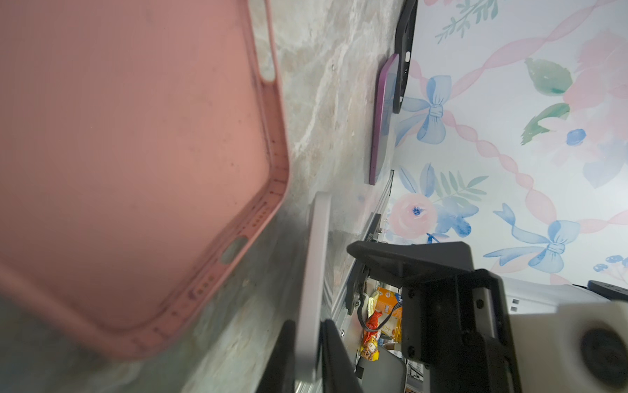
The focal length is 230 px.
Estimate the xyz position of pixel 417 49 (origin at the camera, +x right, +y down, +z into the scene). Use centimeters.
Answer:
(23.1, -30.8, 53.3)

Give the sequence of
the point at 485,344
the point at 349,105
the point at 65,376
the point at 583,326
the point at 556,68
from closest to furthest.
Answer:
the point at 65,376
the point at 583,326
the point at 485,344
the point at 349,105
the point at 556,68

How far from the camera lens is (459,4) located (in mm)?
476

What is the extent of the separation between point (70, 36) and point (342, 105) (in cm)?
14.8

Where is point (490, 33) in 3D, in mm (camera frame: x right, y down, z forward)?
(346, -299, 472)

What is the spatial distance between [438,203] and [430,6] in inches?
16.69

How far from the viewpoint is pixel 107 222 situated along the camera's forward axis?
48 millimetres

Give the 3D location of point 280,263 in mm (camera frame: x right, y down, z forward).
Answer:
(-18, 34, 127)

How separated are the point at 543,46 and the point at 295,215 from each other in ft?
1.975

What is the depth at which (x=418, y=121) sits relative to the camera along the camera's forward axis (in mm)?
585

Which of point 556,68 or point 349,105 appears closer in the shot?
point 349,105

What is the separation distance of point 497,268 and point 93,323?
812 mm

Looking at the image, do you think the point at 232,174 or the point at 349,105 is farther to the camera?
the point at 349,105

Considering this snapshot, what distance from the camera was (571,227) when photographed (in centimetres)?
53.4

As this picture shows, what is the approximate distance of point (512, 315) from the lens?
14.4 centimetres

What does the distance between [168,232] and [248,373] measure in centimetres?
9.3

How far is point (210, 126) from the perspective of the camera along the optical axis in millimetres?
68

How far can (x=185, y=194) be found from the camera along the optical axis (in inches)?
2.54

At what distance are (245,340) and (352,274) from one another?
253 millimetres

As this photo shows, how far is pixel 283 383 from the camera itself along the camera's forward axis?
6.3 centimetres

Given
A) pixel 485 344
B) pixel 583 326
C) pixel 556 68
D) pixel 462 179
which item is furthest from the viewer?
pixel 462 179

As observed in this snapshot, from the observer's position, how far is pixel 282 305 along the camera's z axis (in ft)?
0.458

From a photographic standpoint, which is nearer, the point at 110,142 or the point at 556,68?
the point at 110,142
